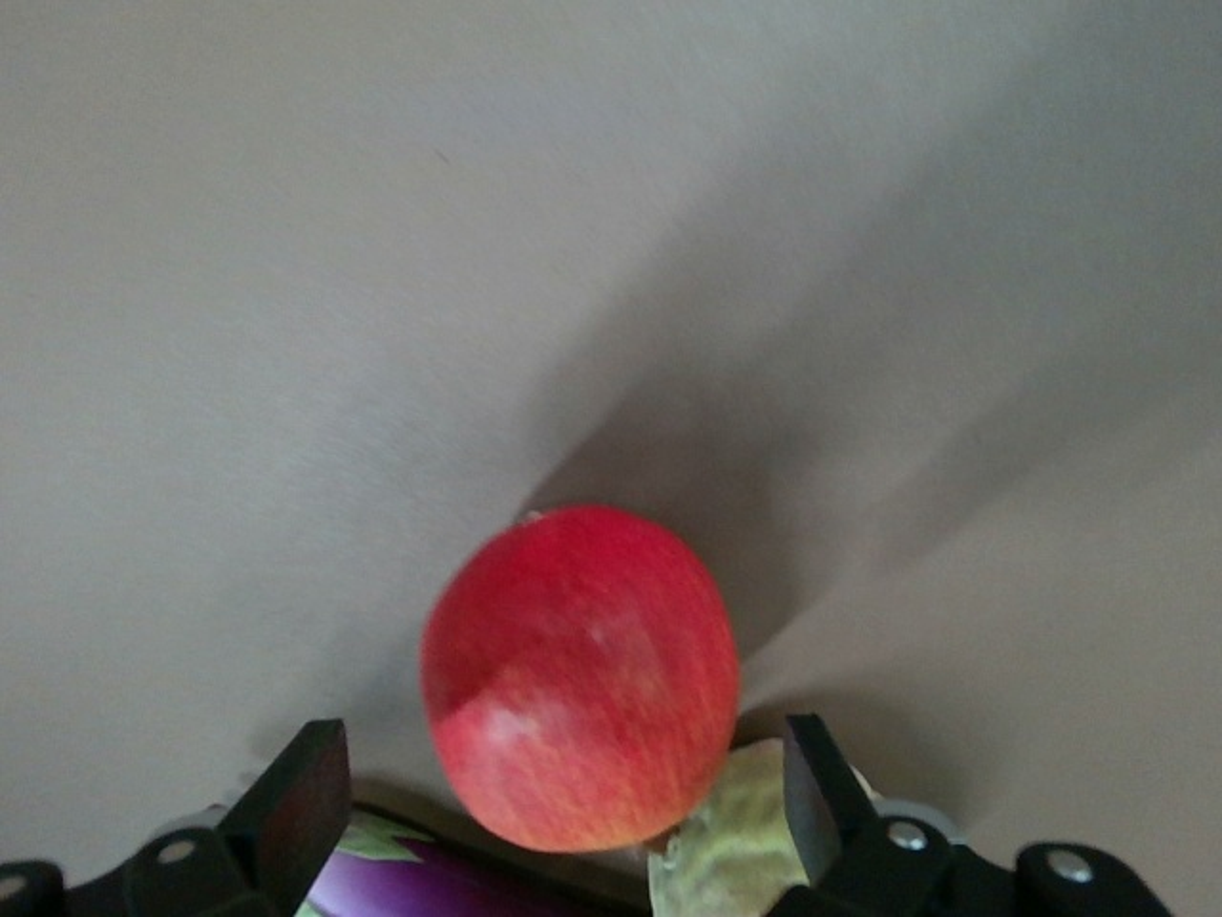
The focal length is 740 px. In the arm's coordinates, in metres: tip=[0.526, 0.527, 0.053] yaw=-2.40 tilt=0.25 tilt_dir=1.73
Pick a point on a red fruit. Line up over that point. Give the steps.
Red fruit: at (579, 663)
Going straight down, the gripper lands at: (567, 730)
Gap right in the image ~ 0.005 m
Gap up in the image ~ 0.025 m
Image right, in the arm's axes = (cos(yaw), sin(yaw)) = (cos(-2.40), sin(-2.40)) = (-0.737, -0.675)
Image up, in the arm's axes = (-sin(yaw), cos(yaw)) = (0.675, -0.737)
Move = gap right * image right + gap up * image up = 0.005 * (-0.737, -0.675) + 0.025 * (0.675, -0.737) = (0.013, -0.022) m
Goal = tip + move = (0.526, 0.527) + (0.013, -0.022) = (0.539, 0.505) m
Distance to move = sqrt(0.013**2 + (-0.022)**2) = 0.026 m
Already lined up (within 0.02 m)? 0.026 >= 0.02, so no
